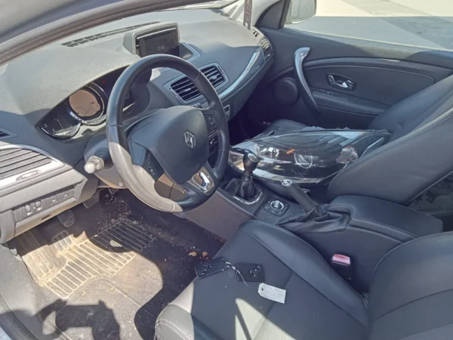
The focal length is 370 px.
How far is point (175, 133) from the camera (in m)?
0.822
